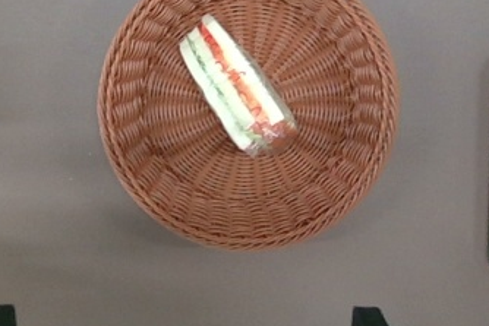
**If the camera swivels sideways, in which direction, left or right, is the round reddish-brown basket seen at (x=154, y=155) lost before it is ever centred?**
right

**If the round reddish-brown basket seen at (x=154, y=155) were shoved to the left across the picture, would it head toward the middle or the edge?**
the edge

